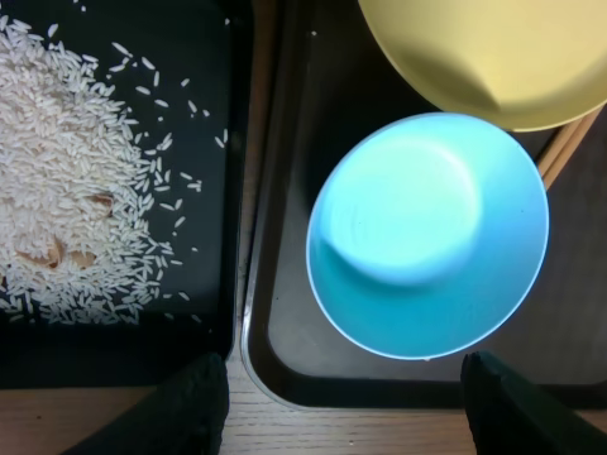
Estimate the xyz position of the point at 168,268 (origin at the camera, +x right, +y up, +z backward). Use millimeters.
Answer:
(-71, -22, -225)

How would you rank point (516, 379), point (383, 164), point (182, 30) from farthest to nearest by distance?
point (383, 164)
point (182, 30)
point (516, 379)

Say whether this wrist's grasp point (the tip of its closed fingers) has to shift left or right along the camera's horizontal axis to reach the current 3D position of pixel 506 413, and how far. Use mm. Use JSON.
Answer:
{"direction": "right", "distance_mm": 28}

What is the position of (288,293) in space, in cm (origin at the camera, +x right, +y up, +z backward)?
(-0.8, -3.8, -23.7)

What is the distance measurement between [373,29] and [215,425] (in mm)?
175

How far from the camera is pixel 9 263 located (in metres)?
0.213

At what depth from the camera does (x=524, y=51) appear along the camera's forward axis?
0.699ft

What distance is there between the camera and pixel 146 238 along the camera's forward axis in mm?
219

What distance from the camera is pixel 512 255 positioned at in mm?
210

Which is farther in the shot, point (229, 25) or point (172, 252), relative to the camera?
point (172, 252)

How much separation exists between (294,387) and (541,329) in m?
0.171

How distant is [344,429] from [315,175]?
17.2 cm

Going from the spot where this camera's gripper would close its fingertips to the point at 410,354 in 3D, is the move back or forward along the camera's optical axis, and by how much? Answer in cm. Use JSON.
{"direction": "forward", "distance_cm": 10.9}

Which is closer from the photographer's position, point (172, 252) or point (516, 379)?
point (516, 379)

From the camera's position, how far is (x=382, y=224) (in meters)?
0.229

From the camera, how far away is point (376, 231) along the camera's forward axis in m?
0.229

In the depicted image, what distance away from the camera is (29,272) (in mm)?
215

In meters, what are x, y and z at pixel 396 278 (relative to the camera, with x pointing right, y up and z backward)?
(0.055, -0.030, -0.238)

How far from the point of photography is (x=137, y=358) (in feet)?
0.699

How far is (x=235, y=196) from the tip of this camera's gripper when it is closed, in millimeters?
136

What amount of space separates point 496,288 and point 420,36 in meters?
0.139

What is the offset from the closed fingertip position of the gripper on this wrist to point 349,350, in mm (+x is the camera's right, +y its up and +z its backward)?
(21, -42, -157)

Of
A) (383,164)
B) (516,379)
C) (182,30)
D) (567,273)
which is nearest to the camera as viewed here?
(516,379)

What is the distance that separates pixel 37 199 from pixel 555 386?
0.341m

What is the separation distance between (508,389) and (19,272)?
0.228 m

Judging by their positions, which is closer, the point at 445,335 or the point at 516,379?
the point at 516,379

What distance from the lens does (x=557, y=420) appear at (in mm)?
58
